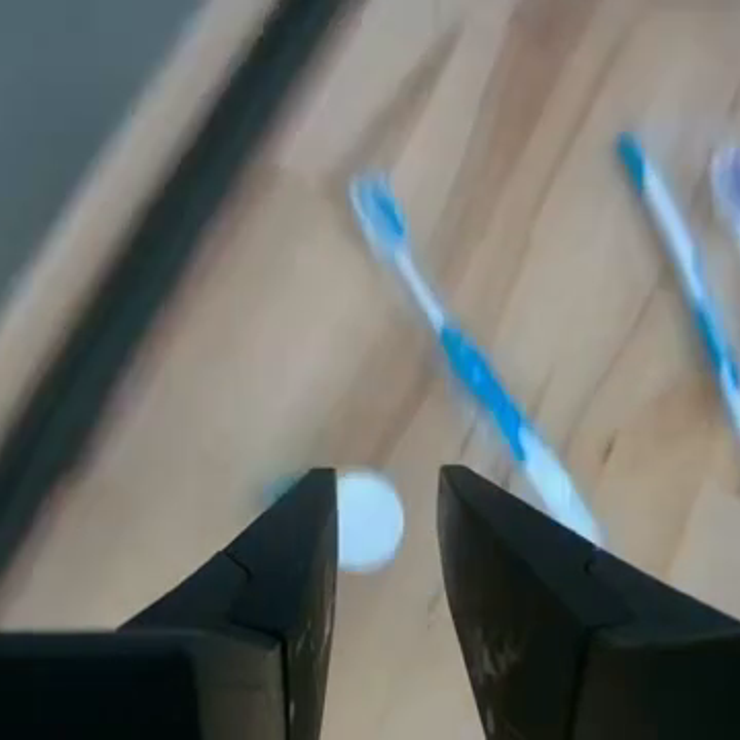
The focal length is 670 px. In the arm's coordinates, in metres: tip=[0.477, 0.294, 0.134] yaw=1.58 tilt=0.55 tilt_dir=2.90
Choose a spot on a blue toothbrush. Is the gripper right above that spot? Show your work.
Blue toothbrush: pixel (463, 358)
Where the gripper would land: (306, 496)
Gap right in the picture ≈ 0.059 m
Gap up in the picture ≈ 0.052 m
Picture right, in the arm's axes = (cos(yaw), sin(yaw)) = (cos(1.58), sin(1.58)) = (-0.009, 1.000)
Picture up, in the arm's axes = (-sin(yaw), cos(yaw)) = (-1.000, -0.009)
Move = gap right × picture right + gap up × picture up = 0.059 × (-0.009, 1.000) + 0.052 × (-1.000, -0.009) = (-0.053, 0.059) m
Goal = tip + move = (0.477, 0.294) + (-0.053, 0.059) = (0.424, 0.353) m
Distance to move = √((-0.053)² + 0.059²) = 0.079 m
Lined up (within 0.02 m)? 0.079 ≥ 0.02, so no
